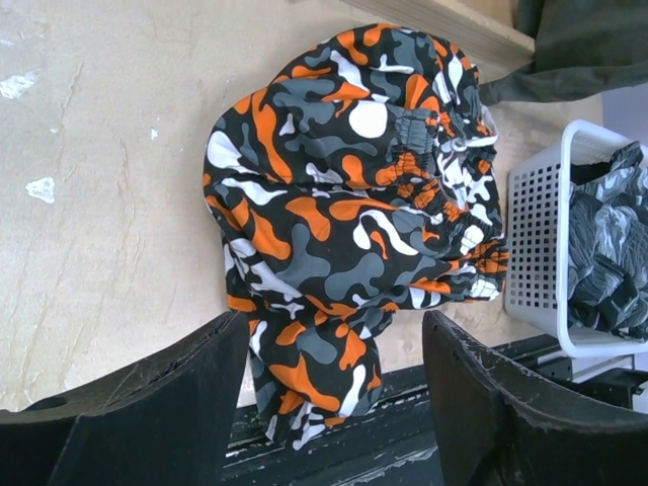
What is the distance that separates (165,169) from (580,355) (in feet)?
1.49

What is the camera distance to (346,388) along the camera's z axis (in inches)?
14.52

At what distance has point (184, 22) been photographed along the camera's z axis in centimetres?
36.0

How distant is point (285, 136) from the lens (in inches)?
13.85

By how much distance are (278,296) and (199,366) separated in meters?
0.24

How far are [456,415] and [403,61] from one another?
0.37 meters

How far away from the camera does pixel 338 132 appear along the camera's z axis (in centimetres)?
32.6

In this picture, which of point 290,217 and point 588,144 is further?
point 588,144

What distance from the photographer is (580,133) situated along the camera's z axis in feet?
1.54

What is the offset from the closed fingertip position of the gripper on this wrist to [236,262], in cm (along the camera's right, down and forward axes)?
(-7.2, -1.1, 20.0)

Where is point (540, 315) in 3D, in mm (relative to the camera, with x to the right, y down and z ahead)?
(244, 82, 471)

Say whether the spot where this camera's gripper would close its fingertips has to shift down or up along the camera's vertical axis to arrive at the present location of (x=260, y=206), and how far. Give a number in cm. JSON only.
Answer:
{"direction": "up", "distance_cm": 5.5}

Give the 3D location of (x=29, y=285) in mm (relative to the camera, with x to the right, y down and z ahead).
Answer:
(-196, 28, 304)

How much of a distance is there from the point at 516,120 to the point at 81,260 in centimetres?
53.3

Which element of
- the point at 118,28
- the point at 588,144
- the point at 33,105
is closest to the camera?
the point at 33,105

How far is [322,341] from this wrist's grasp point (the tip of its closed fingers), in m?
0.23

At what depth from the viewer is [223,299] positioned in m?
0.37

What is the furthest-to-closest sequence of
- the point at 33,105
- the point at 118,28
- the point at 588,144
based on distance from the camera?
the point at 588,144 > the point at 118,28 > the point at 33,105

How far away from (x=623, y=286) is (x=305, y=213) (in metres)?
0.36

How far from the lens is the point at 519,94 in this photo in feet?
1.64

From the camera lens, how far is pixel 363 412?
16.08 inches

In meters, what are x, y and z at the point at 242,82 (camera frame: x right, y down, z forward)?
(-0.070, -0.138, 0.382)

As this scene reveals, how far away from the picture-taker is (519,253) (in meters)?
0.52

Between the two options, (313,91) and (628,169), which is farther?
(628,169)

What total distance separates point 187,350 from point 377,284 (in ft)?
0.66

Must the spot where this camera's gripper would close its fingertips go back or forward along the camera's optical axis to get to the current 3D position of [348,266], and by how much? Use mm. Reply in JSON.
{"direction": "forward", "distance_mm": 151}
